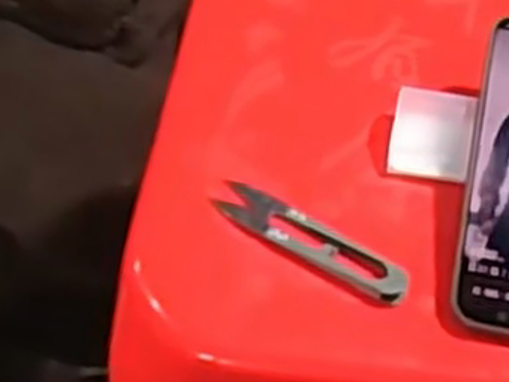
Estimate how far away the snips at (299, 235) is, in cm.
49.6
